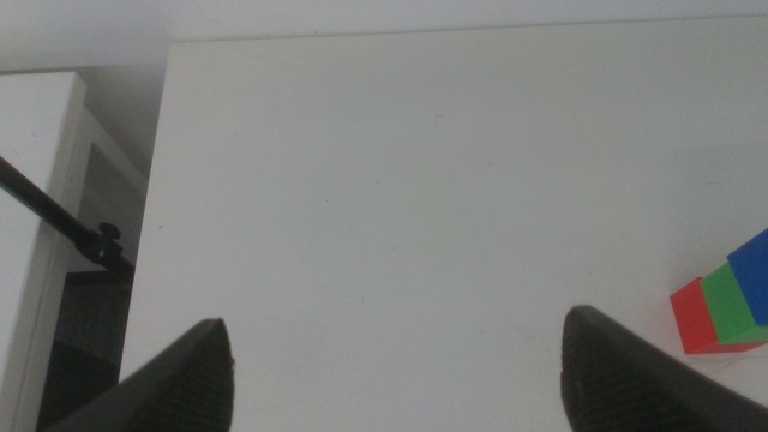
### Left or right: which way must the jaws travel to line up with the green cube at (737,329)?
right

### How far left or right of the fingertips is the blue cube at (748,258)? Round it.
right 23 cm

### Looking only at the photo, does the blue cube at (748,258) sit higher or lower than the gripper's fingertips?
higher

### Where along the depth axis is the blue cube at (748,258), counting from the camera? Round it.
36 cm

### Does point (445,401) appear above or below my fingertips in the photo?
below

